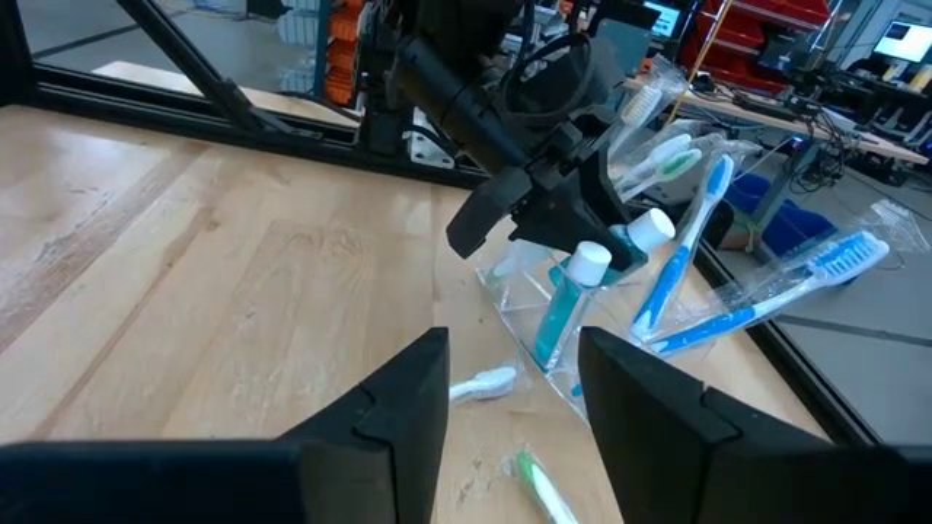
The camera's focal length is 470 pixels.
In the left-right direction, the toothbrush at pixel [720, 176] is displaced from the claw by 5.9 inches to the right.
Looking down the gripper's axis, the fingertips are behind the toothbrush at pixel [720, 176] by 8.0 inches.
